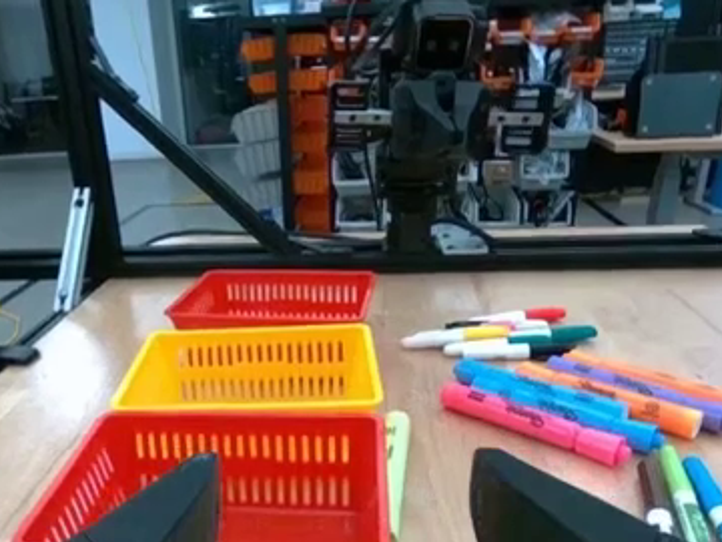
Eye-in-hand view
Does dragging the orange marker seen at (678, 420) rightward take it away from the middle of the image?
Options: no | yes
yes
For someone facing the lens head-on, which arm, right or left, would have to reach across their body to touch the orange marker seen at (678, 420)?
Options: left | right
right
